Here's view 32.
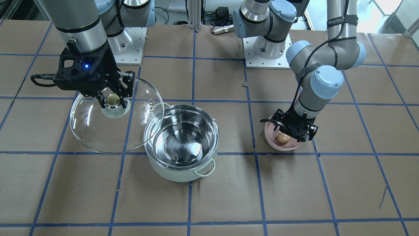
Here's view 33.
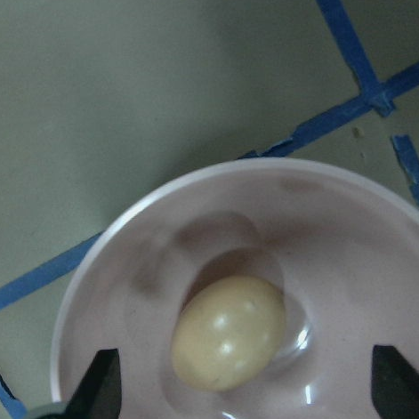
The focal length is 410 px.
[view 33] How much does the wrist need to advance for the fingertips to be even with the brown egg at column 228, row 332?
1.4 cm
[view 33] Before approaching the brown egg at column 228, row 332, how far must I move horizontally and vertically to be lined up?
0.5 cm to the left / 0.5 cm up
